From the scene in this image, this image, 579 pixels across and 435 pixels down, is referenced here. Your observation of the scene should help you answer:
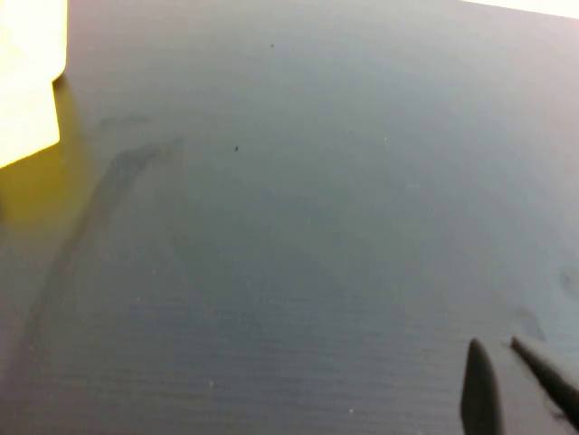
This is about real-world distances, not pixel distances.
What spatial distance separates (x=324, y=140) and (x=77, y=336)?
156 mm

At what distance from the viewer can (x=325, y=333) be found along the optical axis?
187mm

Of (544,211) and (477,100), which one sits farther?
(477,100)

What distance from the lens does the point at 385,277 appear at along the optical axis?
211 millimetres

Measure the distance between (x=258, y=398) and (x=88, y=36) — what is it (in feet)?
0.790

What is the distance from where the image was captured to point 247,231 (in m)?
0.217

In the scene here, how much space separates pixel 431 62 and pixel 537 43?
0.118m

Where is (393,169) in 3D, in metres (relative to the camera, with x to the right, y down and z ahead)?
(0.055, -0.027, 0.267)

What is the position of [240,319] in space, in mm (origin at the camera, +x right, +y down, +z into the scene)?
(-14, 32, 185)

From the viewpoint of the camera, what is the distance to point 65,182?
8.67 inches

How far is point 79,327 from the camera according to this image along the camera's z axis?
0.172 m

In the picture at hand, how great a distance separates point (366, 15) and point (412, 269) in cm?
26.1

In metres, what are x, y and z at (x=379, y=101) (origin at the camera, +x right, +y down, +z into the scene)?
(0.056, -0.070, 0.314)

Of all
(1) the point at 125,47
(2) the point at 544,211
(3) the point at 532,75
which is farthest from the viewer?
(3) the point at 532,75

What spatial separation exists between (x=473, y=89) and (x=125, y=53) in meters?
0.212

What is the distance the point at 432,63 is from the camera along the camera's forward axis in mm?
365

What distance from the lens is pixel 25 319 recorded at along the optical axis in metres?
0.172

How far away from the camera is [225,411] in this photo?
0.524 feet

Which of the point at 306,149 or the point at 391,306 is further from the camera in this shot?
the point at 306,149

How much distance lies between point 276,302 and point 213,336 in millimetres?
27

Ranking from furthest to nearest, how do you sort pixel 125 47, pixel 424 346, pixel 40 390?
1. pixel 125 47
2. pixel 424 346
3. pixel 40 390

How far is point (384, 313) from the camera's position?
19.7cm

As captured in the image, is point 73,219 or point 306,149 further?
point 306,149
